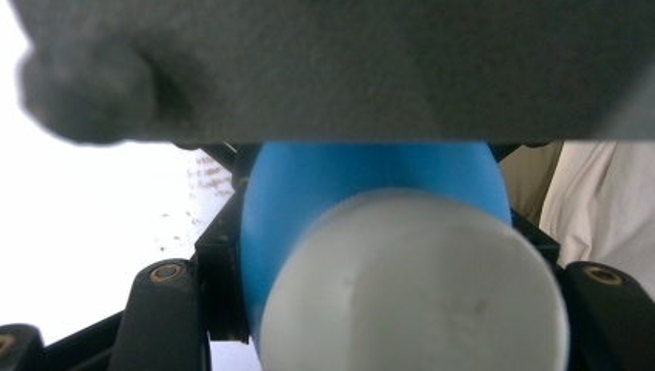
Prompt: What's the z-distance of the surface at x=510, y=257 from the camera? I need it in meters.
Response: Looks like 0.058 m.

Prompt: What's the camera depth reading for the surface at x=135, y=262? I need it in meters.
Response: About 0.311 m.

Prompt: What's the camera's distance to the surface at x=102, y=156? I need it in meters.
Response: It's 0.304 m away.

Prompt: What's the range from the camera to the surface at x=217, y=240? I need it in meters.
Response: Close to 0.083 m.

